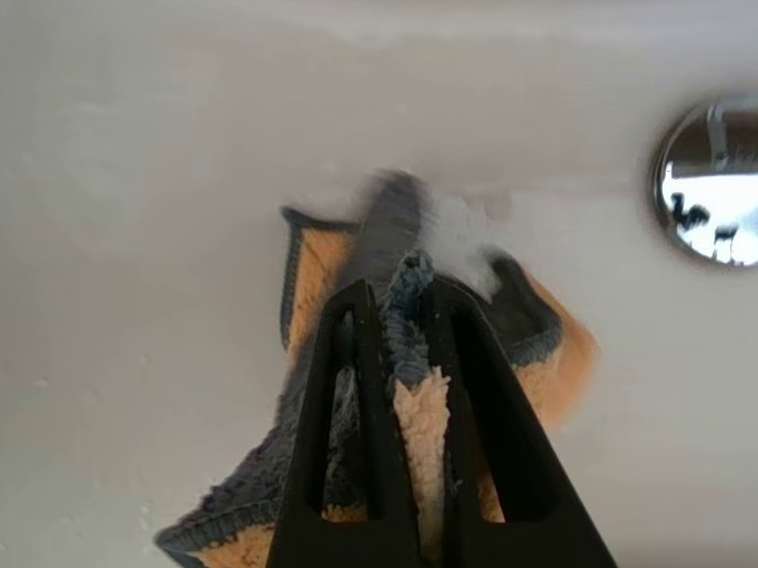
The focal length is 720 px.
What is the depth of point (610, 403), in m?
0.30
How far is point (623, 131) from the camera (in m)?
0.29
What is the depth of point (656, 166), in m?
0.29
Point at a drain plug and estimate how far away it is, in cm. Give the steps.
Pixel: (745, 180)
Endpoints: (743, 95), (752, 268)
Span in pixels = √((752 − 743)² + (268 − 95)²) = 173 px
Physical span ≈ 6.9 cm
Distance = focal length × physical span ÷ span in pixels = 720 × 6.9 ÷ 173 = 28.7 cm
